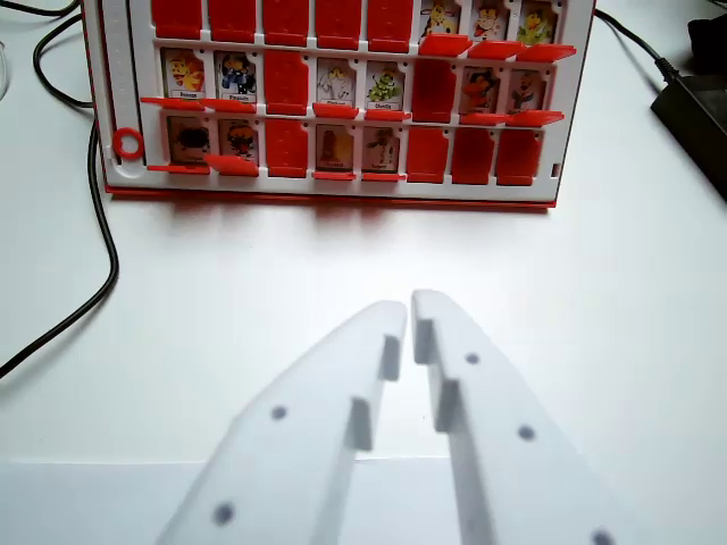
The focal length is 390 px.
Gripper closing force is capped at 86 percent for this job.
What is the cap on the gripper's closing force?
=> 86 percent
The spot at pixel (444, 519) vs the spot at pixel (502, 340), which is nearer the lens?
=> spot at pixel (444, 519)
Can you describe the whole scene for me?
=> A red and white board with rows of small flaps lies at the top of a white surface, with some flaps open to show cartoon pictures and others closed. Two pale gripper fingers reach in from the bottom, and black cables run along the left and upper right. A dark box-shaped item sits at the right edge.
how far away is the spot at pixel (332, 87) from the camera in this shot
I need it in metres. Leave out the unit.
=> 0.255
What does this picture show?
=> It shows a robot gripper's pale fingers over a white table, with a red and white flip-up picture board in front of them.
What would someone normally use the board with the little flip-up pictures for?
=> It is normally used for playing a picture guessing game.
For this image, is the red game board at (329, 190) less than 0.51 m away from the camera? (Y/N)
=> Y
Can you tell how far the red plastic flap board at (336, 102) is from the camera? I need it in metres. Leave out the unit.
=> 0.258
